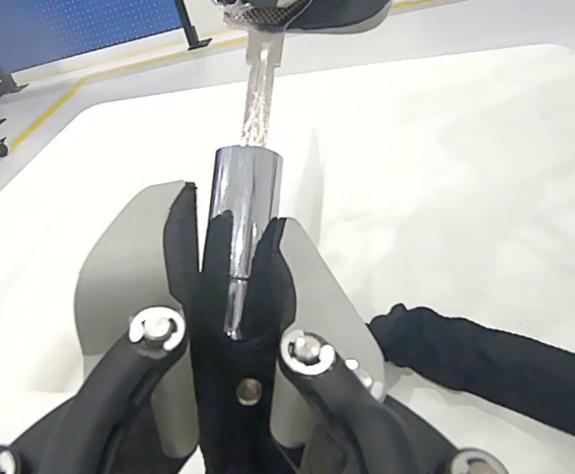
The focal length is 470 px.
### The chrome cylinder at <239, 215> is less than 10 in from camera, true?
Yes

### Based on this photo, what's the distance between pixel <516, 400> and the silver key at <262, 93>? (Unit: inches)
6.9

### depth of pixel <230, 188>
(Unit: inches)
4.6

